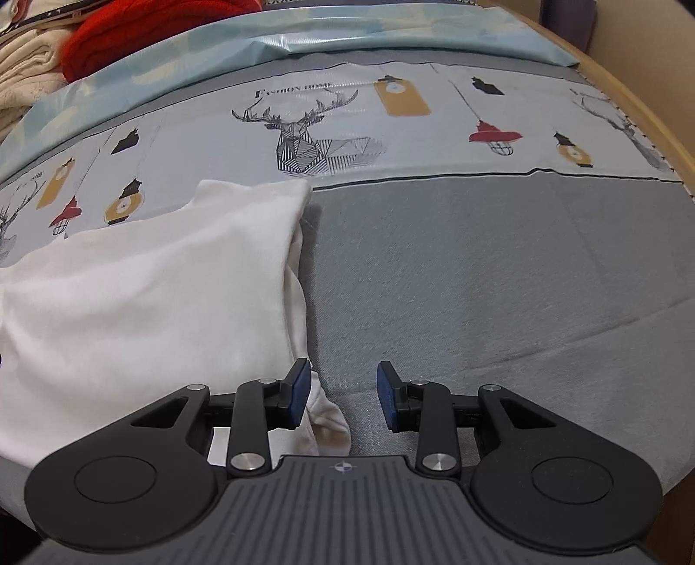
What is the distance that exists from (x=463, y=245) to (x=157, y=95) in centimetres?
64.9

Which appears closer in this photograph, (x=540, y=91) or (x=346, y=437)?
(x=346, y=437)

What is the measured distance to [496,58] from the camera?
1.674 feet

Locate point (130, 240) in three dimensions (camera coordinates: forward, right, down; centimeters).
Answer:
(24.1, -19.0, -4.5)

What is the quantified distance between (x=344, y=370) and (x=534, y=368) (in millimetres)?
145

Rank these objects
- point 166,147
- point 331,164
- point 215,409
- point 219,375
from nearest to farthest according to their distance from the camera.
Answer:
1. point 215,409
2. point 219,375
3. point 331,164
4. point 166,147

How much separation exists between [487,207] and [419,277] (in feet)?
0.372

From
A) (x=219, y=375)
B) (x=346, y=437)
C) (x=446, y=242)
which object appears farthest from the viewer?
(x=446, y=242)

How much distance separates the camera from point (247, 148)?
0.364m

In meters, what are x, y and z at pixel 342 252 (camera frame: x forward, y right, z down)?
(0.275, -0.002, -0.033)

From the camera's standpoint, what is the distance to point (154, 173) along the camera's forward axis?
1.186 ft

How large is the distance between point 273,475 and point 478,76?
0.631m

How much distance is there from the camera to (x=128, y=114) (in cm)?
48.6

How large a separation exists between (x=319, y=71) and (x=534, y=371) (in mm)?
543

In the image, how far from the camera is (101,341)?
7.48 inches

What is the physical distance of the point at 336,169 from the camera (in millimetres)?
330

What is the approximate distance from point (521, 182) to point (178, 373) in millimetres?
371

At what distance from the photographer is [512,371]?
213 mm

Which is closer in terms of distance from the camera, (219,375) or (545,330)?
(219,375)

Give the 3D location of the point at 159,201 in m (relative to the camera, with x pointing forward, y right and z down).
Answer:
(0.332, -0.220, -0.108)

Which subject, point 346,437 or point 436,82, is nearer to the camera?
point 346,437

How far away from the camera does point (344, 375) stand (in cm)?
22.2

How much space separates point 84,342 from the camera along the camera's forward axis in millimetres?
189
